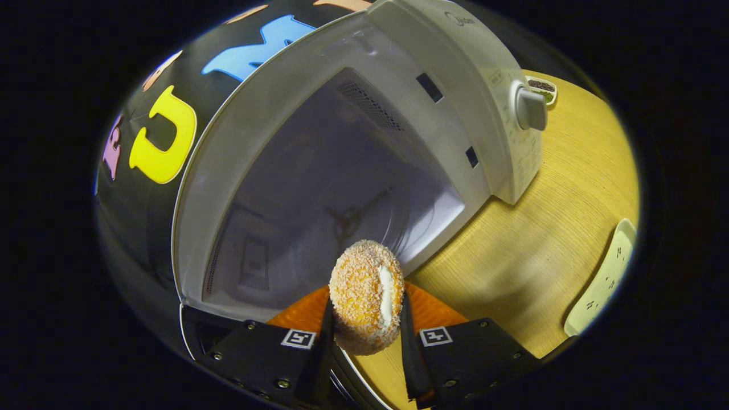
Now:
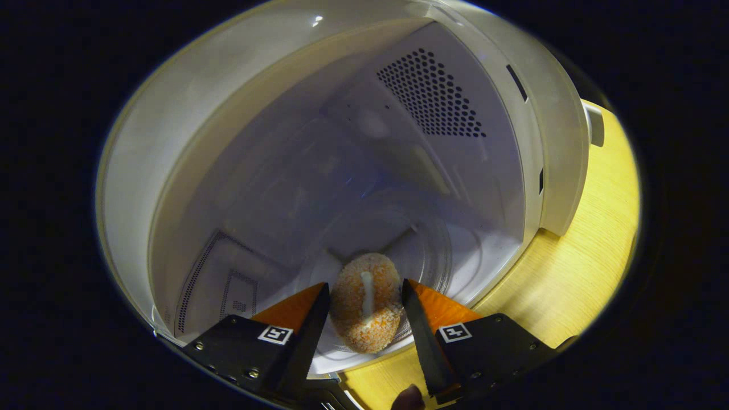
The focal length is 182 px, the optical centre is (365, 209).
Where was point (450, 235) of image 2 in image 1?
[412, 196]
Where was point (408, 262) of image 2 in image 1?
[381, 217]
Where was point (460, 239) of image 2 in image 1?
[419, 199]
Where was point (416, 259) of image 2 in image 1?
[386, 215]
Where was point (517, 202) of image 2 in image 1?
[447, 173]
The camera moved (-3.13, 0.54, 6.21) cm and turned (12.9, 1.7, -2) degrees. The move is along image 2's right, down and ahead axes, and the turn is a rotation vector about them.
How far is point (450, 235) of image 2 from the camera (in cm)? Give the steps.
Match in image 1: (412, 196)
Lens distortion: too large to triangulate
Depth by eye ≈ 16.7 cm
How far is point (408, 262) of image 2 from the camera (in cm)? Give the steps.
Match in image 1: (381, 217)
Lens distortion: too large to triangulate
Depth by eye ≈ 17.7 cm
